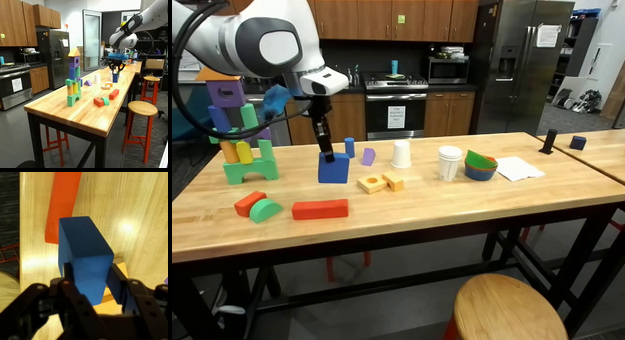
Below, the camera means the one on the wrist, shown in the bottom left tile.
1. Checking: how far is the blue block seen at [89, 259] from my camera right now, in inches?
5.9 in
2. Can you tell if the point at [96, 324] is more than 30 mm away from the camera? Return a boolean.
true
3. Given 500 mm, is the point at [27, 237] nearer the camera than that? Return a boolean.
true
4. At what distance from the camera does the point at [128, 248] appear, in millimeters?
380 mm
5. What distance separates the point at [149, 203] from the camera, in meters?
0.340 m
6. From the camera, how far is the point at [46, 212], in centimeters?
31.1 cm
